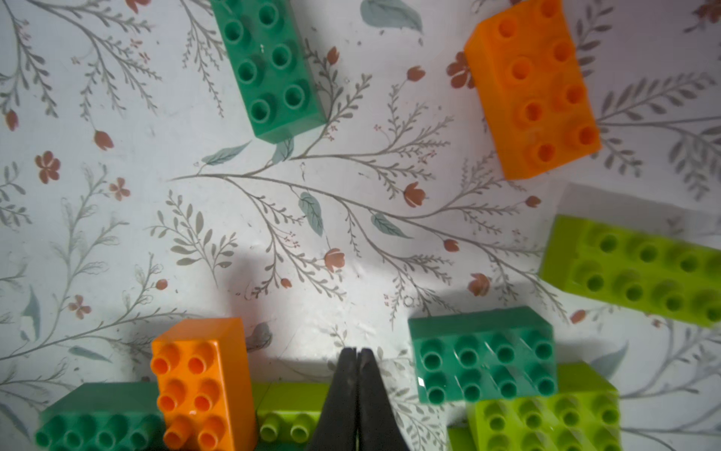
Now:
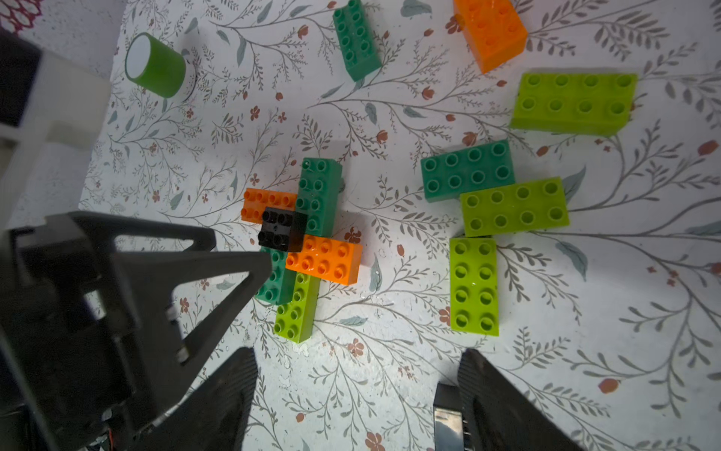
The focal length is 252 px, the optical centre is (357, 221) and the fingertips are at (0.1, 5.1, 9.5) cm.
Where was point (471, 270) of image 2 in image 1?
out of view
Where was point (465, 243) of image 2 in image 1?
out of view
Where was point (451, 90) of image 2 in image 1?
[453, 198]
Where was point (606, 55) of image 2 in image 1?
[678, 185]
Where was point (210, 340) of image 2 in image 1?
out of view
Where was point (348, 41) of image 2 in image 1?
[254, 71]
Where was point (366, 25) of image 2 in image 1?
[291, 35]
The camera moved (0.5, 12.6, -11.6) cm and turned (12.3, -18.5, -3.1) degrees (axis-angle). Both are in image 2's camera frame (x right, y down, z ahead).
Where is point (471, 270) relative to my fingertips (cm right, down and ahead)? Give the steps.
Same point in image 1: out of view, so can't triangulate
Depth by eye ≈ 18.4 cm
Right of the camera ≈ 8.3 cm
Down from the camera ≈ 3.4 cm
Offset = (right, down, depth) − fingertips = (8.3, 3.4, 18.4) − (0.1, 5.1, 9.5) = (8.2, -1.7, 8.9) cm
Would the fingertips close on that exact spot? no
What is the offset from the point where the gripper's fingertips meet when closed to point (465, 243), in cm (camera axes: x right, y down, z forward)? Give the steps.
Same point in image 1: out of view, so can't triangulate
Depth by eye ≈ 18.6 cm
Right of the camera = (x − centre x) × depth ÷ focal length = (465 − 357) × 18.6 ÷ 252 = 8.0 cm
Down from the camera = (y − centre y) × depth ÷ focal length = (243 − 221) × 18.6 ÷ 252 = 1.6 cm
Offset = (right, down, depth) − fingertips = (8.0, 1.6, 18.6) − (0.1, 5.1, 9.5) = (7.9, -3.5, 9.1) cm
Would the fingertips close on that exact spot? no
